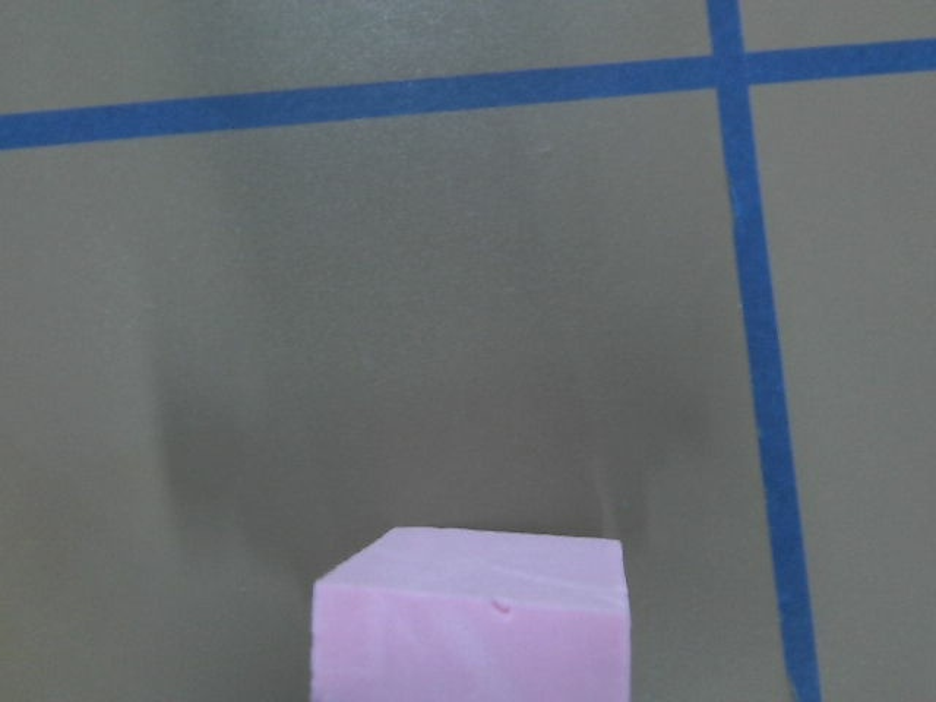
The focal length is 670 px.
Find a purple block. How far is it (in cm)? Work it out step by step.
Location: (440, 614)
Edge pixels: (313, 614), (628, 614)
Size in the image = 628 - 313 = 315 px
Physical size ≈ 5.8 cm
Depth = focal length * physical size / size in the image = 670 * 5.8 / 315 = 12.3 cm
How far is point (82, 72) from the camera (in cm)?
19.1
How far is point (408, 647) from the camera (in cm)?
12.3
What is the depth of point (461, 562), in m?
0.149
